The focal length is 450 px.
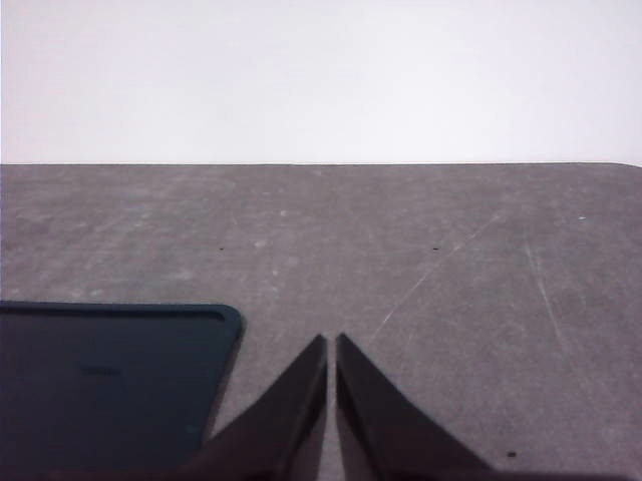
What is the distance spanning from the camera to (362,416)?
8.0cm

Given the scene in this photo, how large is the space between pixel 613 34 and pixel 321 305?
59.5 centimetres

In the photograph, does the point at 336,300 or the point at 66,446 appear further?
the point at 336,300

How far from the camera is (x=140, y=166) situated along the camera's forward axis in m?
0.717

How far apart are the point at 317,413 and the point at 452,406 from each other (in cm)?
22.7

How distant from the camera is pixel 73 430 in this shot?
0.265 m

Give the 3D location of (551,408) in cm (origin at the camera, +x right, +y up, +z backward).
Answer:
(14.0, -10.7, -28.7)

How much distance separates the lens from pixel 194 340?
0.339m

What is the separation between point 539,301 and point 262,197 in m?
0.359

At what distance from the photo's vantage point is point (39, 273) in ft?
1.410

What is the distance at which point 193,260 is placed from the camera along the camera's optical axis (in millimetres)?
455

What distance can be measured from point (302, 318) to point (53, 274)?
0.806 ft

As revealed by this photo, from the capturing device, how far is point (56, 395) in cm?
28.7

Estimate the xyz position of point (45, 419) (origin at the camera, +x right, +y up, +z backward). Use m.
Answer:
(-0.169, -0.107, -0.271)

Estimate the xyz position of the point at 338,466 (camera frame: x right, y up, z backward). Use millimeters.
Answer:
(5, -126, -254)

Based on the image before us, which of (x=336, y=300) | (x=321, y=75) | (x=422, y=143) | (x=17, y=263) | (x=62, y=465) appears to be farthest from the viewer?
(x=422, y=143)

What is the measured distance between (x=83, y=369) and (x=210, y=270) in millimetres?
150

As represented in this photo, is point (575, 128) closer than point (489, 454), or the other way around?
point (489, 454)

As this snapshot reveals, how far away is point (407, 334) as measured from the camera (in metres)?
0.352

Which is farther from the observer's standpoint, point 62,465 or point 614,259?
point 614,259

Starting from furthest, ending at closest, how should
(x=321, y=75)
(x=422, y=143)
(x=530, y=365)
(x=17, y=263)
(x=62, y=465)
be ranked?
(x=422, y=143) → (x=321, y=75) → (x=17, y=263) → (x=530, y=365) → (x=62, y=465)

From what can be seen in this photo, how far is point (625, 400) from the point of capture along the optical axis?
0.959 feet

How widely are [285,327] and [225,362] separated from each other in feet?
0.198
